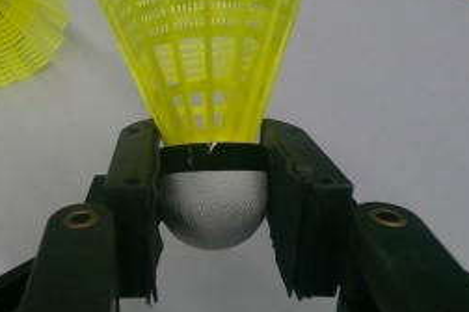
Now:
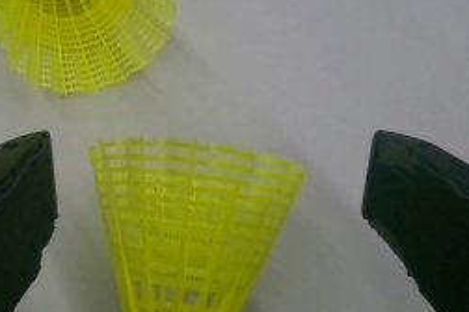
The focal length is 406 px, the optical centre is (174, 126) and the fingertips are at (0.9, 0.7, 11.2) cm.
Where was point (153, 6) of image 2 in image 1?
[50, 13]
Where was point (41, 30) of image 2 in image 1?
out of view
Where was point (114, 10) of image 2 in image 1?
[18, 20]
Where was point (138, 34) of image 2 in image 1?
[40, 37]
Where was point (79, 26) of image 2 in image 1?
out of view
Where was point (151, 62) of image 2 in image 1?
[54, 58]
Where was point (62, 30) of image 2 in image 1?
out of view
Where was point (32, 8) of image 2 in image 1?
out of view
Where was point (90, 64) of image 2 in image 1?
[0, 64]
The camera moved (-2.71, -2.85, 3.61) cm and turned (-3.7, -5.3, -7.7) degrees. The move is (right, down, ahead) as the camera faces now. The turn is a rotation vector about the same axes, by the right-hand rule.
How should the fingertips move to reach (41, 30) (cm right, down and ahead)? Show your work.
In image 1: out of view, so can't triangulate
Estimated depth ≈ 16.4 cm
Right of the camera = (x - centre x) × depth / focal length = (41 - 174) × 16.4 / 406 = -5.4 cm
Down from the camera = (y - centre y) × depth / focal length = (30 - 126) × 16.4 / 406 = -3.9 cm
From the fingertips = (right, down, depth) - fingertips = (-5.4, -3.9, 16.4) - (0.9, 0.7, 11.2) = (-6.3, -4.6, 5.2) cm
Would closing now pinch that exact spot? no
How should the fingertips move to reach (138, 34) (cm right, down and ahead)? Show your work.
In image 1: (40, 37)
Lens distortion: small
Corrected for the turn = (40, 37) rotated by (3.7, 5.3, 7.7) degrees = (93, -3)
Shift in x = 93 - 138 = -45 px
Pixels from centre = 93 - 174 = -81 px
Depth = (focal length × move right - pixels from centre × move ahead) / shift = (406 × (-2.71) - (-81) × 3.61) / (-45) = (-1100.26 - (-292.41)) / (-45) = -807.85 / (-45) = 18.0 cm
Right of the camera = (x - centre x) × depth / focal length = (138 - 174) × 18.0 / 406 = -1.6 cm
Down from the camera = (y - centre y) × depth / focal length = (34 - 126) × 18.0 / 406 = -4.1 cm
From the fingertips = (right, down, depth) - fingertips = (-1.6, -4.1, 18.0) - (0.9, 0.7, 11.2) = (-2.5, -4.8, 6.8) cm
Would closing now pinch that exact spot? no
